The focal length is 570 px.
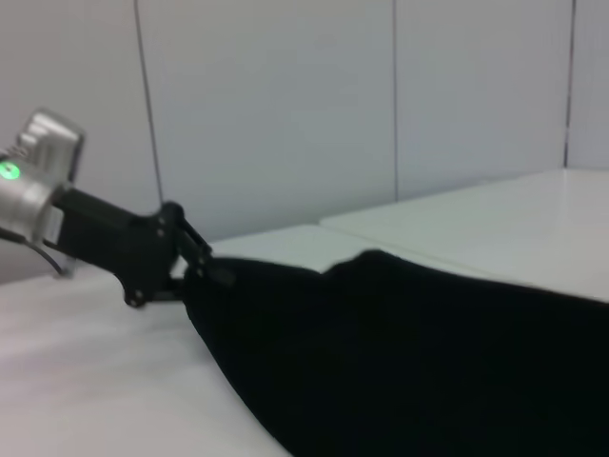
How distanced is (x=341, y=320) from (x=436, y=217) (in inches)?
15.75

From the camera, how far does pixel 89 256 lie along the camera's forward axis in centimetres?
43.8

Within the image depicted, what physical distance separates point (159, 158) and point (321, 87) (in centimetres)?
26.5

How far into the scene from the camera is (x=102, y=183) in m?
0.73

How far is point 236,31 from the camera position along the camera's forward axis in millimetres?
781

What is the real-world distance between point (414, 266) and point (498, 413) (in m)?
0.26

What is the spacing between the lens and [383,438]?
310mm

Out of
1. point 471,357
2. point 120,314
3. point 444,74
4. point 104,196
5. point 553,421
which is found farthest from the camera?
point 444,74

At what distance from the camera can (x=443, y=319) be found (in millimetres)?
455

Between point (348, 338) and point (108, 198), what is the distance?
1.440 feet

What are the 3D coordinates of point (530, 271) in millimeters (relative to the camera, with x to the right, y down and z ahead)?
(213, 41, 562)

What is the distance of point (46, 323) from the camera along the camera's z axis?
1.685 feet

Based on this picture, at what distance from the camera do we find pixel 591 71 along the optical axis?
3.497ft

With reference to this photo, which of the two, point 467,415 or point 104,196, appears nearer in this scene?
point 467,415

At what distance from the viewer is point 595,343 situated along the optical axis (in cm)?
39.9

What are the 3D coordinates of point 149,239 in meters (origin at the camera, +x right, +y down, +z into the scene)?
(-0.124, 0.008, 0.445)

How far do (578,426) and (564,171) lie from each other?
918 millimetres

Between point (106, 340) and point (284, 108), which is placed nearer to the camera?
point (106, 340)

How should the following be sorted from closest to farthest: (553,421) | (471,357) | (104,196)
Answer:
(553,421)
(471,357)
(104,196)

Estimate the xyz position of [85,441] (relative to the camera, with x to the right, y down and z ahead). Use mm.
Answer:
(-127, 119, 328)

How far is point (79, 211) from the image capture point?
433mm

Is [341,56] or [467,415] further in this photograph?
[341,56]

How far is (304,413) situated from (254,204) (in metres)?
0.53
